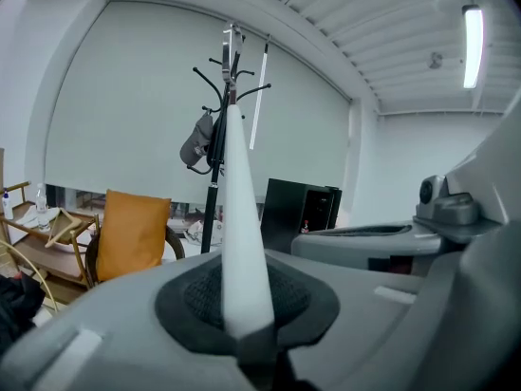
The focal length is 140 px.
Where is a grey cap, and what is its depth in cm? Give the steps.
Pixel: (195, 149)
Endpoints: (185, 164), (212, 120)
Apparent span = √((212 - 185)² + (164 - 120)²) = 52 px
Actual span ≈ 26.2 cm
Depth = focal length × actual span / apparent span = 140 × 26.2 / 52 = 70.5 cm
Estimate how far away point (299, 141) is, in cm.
153.1
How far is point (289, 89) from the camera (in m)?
1.412
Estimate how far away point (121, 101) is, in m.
0.775
